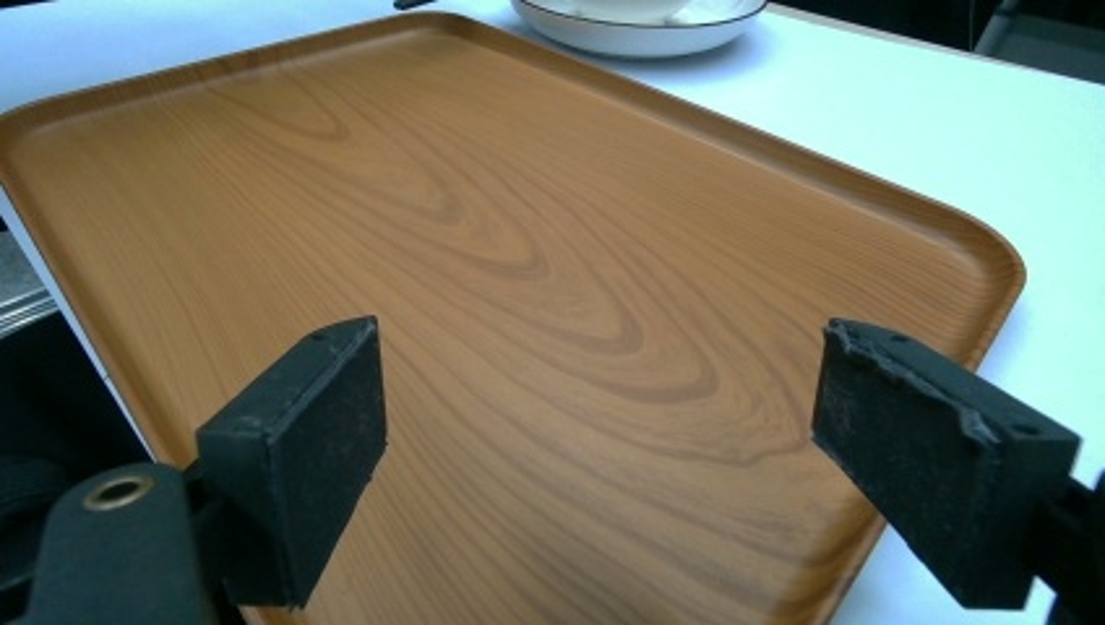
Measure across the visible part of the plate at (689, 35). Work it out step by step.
True size ≈ 13.1 cm
Edges: (532, 28), (746, 28)
Apparent size = 746 - 532 = 214 px
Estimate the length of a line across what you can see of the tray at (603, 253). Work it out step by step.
True size ≈ 30.1 cm
Edges: (79, 317), (1004, 317)
Apparent size = 1004 - 79 = 925 px
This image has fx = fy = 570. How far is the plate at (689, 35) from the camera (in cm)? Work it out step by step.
Distance = focal length × true size / apparent size = 570 × 13.1 / 214 = 34.9 cm
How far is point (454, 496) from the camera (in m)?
0.14
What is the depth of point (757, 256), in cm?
21.7
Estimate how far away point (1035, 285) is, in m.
0.21
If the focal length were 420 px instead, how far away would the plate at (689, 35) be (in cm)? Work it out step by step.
Distance = focal length × true size / apparent size = 420 × 13.1 / 214 = 25.7 cm
